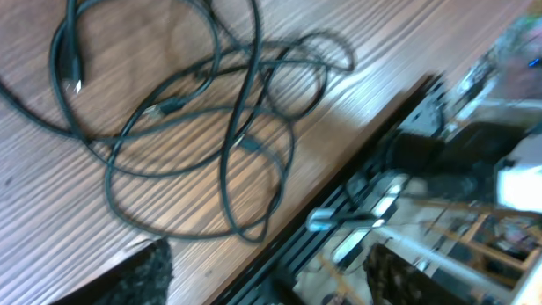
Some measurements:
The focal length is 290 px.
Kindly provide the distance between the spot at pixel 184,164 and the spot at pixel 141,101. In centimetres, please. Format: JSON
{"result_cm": 7.1}

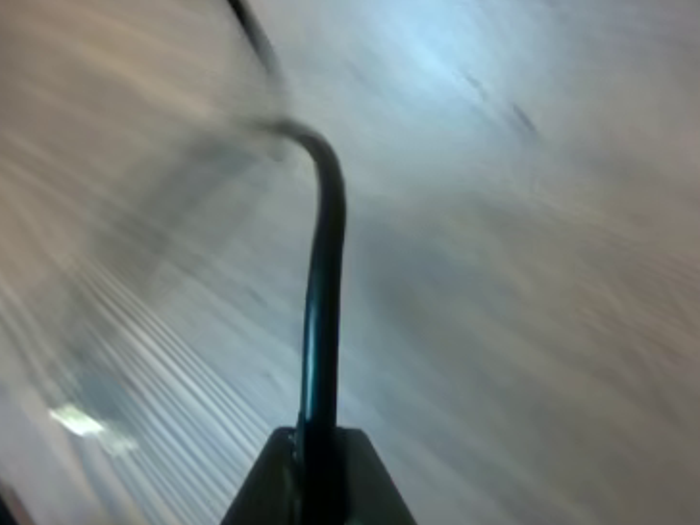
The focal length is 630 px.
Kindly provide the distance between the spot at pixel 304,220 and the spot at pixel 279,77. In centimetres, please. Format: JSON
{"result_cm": 7.8}

